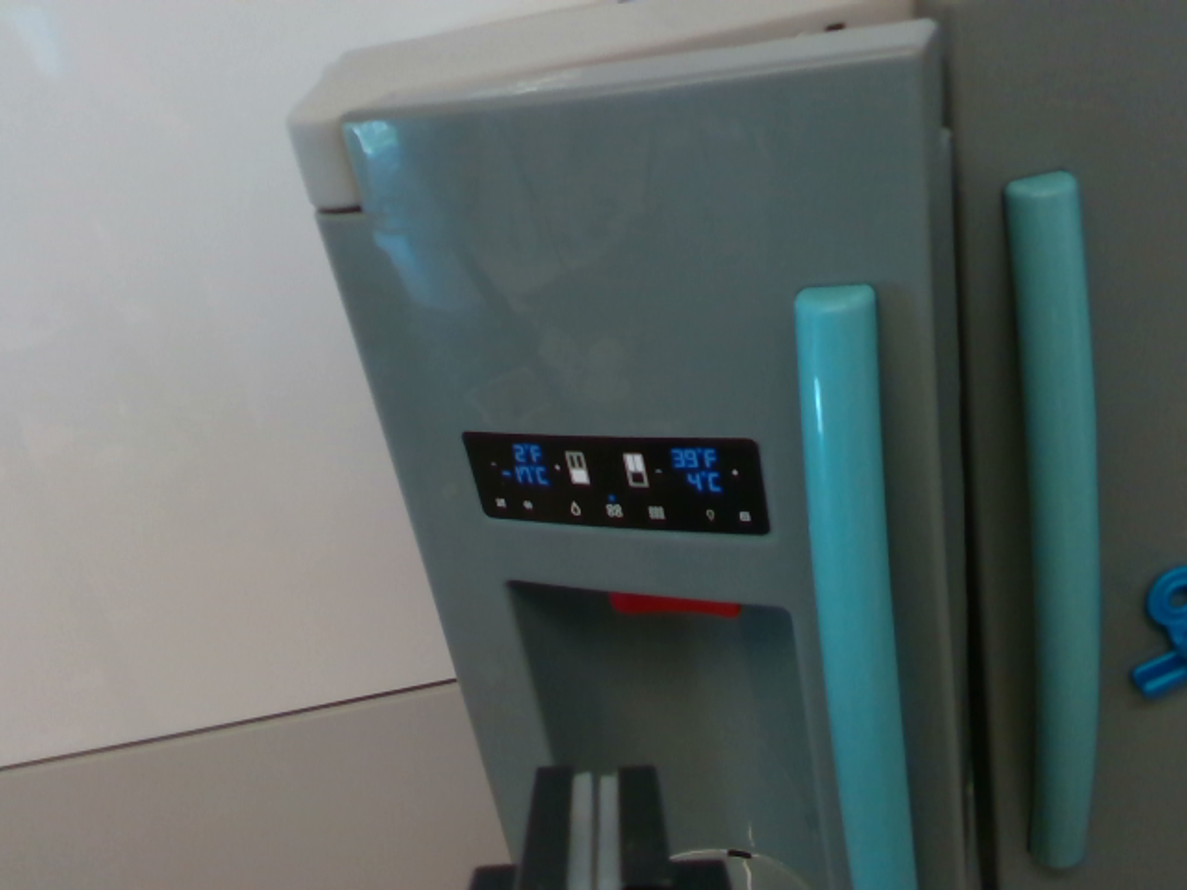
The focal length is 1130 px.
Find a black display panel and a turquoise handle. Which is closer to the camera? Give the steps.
Black display panel: pixel (612, 483), depth ~ 30.3 cm
Turquoise handle: pixel (854, 594), depth ~ 27.0 cm
Depths: 27.0 < 30.3
Answer: turquoise handle
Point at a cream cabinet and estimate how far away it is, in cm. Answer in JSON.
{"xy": [325, 149], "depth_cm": 28.7}
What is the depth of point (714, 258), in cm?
26.1
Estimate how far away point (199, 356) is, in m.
0.579
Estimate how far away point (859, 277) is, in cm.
25.1
